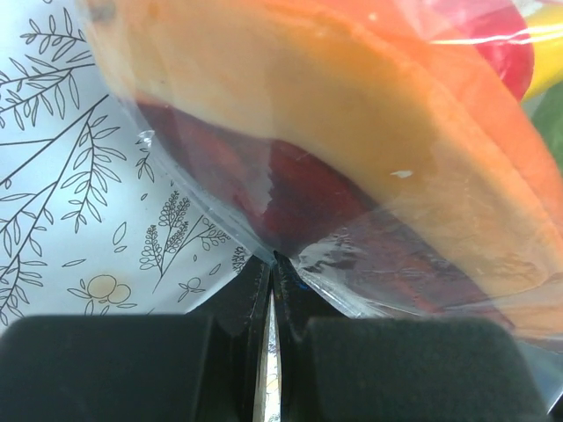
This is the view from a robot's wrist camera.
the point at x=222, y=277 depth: 0.158 meters.
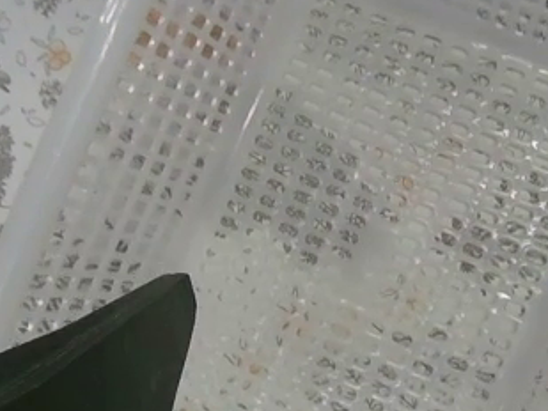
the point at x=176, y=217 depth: 0.385 meters.
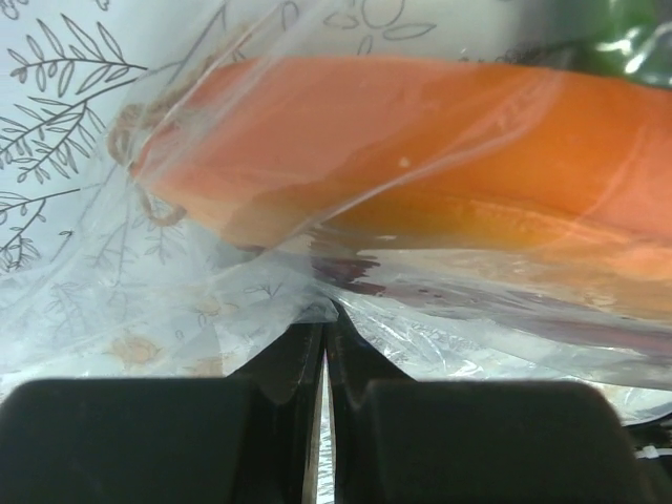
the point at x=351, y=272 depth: 0.120 meters.
